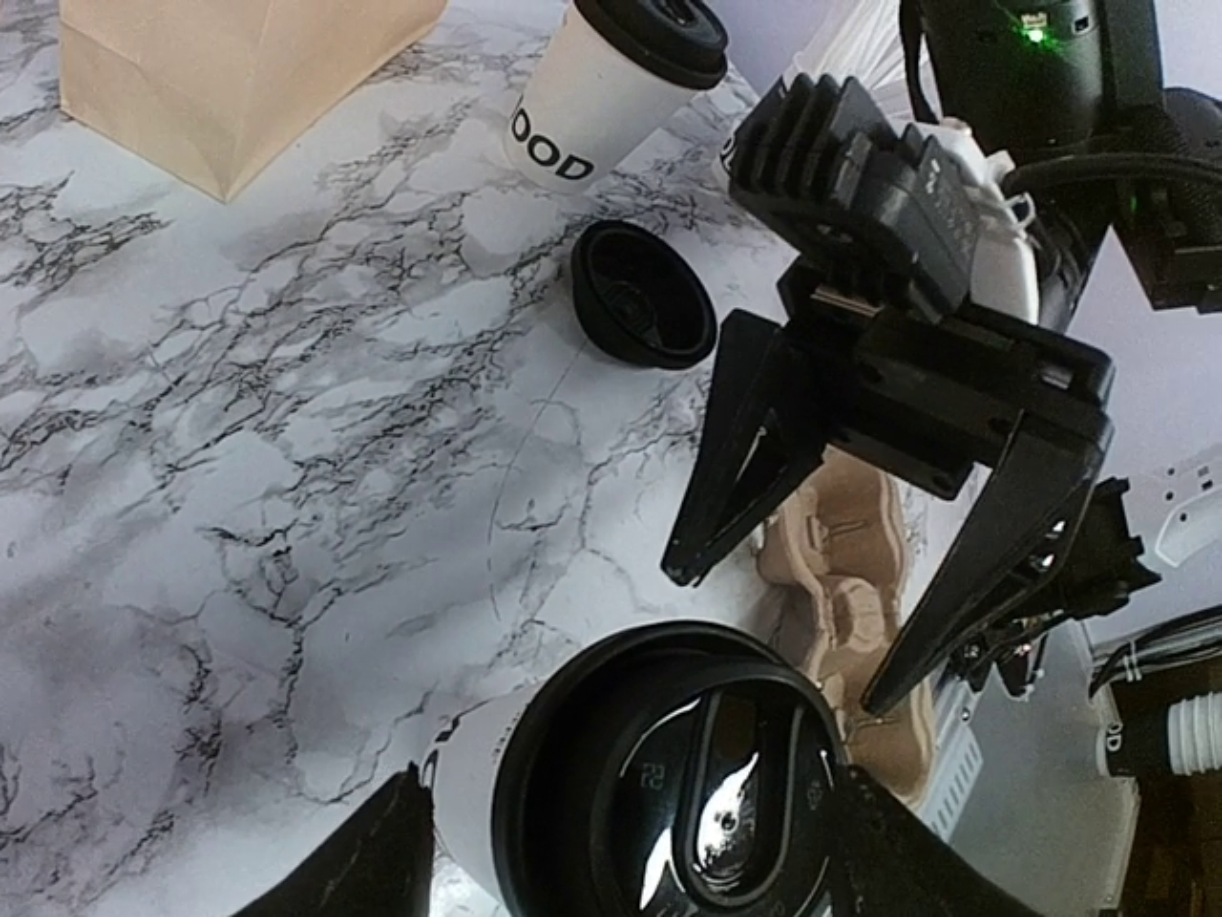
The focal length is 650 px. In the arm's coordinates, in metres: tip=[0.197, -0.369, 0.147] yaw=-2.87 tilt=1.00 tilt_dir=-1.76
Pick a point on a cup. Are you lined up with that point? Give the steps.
Cup: pixel (625, 62)
Spot straight below the gripper: (576, 800)
Gap right in the image ≈ 0.027 m
Gap up in the image ≈ 0.281 m
Image right, in the arm's axes = (cos(yaw), sin(yaw)) = (cos(-2.87), sin(-2.87)) = (-0.963, -0.268)
Image up, in the arm's axes = (-sin(yaw), cos(yaw)) = (0.268, -0.963)
Move = gap right * image right + gap up * image up = 0.027 * (-0.963, -0.268) + 0.281 * (0.268, -0.963) = (0.049, -0.278) m
Goal = tip + move = (0.197, -0.369) + (0.049, -0.278) = (0.246, -0.647) m
Length of the move = sqrt(0.049^2 + (-0.278)^2) = 0.282 m
Lined up (within 0.02 m)? 0.282 >= 0.02, so no
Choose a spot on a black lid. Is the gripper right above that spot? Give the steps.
Black lid: pixel (642, 304)
Spot straight below the gripper: (576, 800)
Gap right in the image ≈ 0.100 m
Gap up in the image ≈ 0.230 m
Image right, in the arm's axes = (cos(yaw), sin(yaw)) = (cos(-2.87), sin(-2.87)) = (-0.963, -0.268)
Image up, in the arm's axes = (-sin(yaw), cos(yaw)) = (0.268, -0.963)
Move = gap right * image right + gap up * image up = 0.100 * (-0.963, -0.268) + 0.230 * (0.268, -0.963) = (-0.035, -0.248) m
Goal = tip + move = (0.197, -0.369) + (-0.035, -0.248) = (0.162, -0.617) m
Length of the move = sqrt((-0.035)^2 + (-0.248)^2) = 0.250 m
Lined up (within 0.02 m)? 0.250 >= 0.02, so no
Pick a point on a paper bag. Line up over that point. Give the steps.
Paper bag: pixel (205, 86)
Spot straight below the gripper: (576, 800)
Gap right in the image ≈ -0.132 m
Gap up in the image ≈ 0.213 m
Image right, in the arm's axes = (cos(yaw), sin(yaw)) = (cos(-2.87), sin(-2.87)) = (-0.963, -0.268)
Image up, in the arm's axes = (-sin(yaw), cos(yaw)) = (0.268, -0.963)
Move = gap right * image right + gap up * image up = -0.132 * (-0.963, -0.268) + 0.213 * (0.268, -0.963) = (0.184, -0.170) m
Goal = tip + move = (0.197, -0.369) + (0.184, -0.170) = (0.381, -0.539) m
Length of the move = sqrt(0.184^2 + (-0.170)^2) = 0.251 m
Lined up before moving (within 0.02 m)? 0.251 >= 0.02, so no
